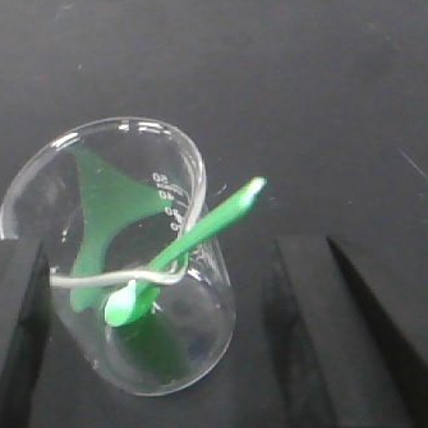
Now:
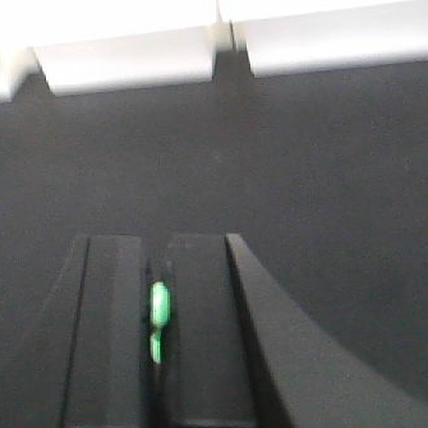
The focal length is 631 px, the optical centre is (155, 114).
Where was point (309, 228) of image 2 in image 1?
[290, 18]
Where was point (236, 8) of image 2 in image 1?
out of view
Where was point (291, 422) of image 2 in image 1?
on the gripper
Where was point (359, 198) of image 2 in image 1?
out of view
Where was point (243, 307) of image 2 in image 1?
on the gripper
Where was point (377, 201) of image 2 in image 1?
out of view
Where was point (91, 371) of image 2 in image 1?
on the gripper
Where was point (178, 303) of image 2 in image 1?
on the gripper
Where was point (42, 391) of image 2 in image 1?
on the gripper
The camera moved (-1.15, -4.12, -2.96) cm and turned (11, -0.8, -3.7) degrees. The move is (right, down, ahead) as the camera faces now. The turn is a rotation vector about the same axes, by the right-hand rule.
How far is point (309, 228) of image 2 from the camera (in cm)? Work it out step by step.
Same point in image 1: (290, 18)
Lens distortion: small
Corrected for the turn = (290, 18) rotated by (-11, 0.8, 3.7) degrees = (300, 149)
Parallax in y = 149 - 228 = -79 px
Pixels from centre = 149 - 114 = 35 px
Depth = (focal length * move down - pixels from centre * move ahead) / parallax = (631 * (-4.12) - 35 * (-2.96)) / (-79) = (-2599.72 - (-103.6)) / (-79) = -2496.12 / (-79) = 31.6 cm
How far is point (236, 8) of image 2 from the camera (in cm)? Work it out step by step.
Same point in image 1: out of view, so can't triangulate
Depth ~ 41.6 cm
